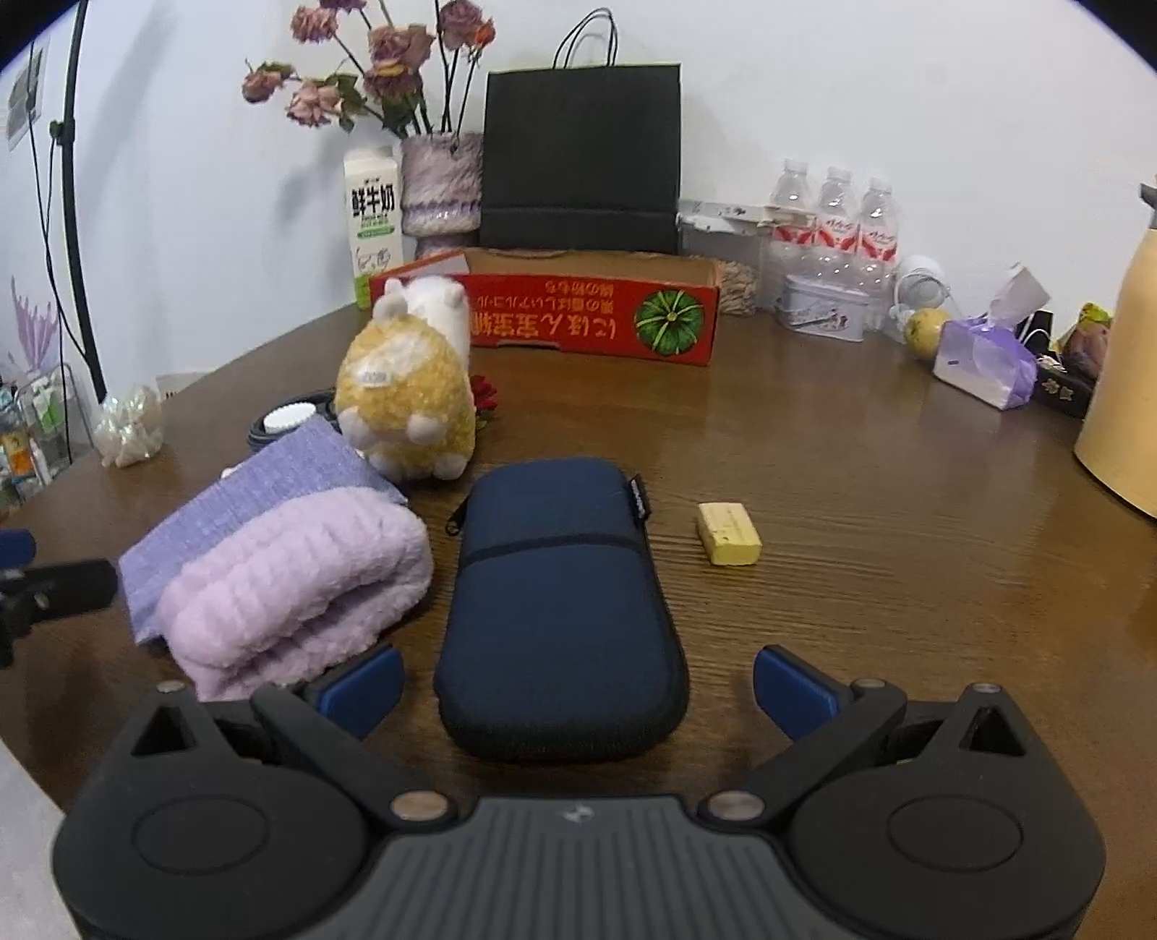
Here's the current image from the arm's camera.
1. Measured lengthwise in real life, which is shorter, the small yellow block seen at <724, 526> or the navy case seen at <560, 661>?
the small yellow block
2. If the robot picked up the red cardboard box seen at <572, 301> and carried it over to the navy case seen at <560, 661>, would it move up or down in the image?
down
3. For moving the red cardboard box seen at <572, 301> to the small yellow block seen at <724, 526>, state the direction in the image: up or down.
down
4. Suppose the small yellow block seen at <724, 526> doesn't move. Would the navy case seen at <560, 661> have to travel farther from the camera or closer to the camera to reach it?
farther
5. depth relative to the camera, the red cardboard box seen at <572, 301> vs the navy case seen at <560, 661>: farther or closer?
farther
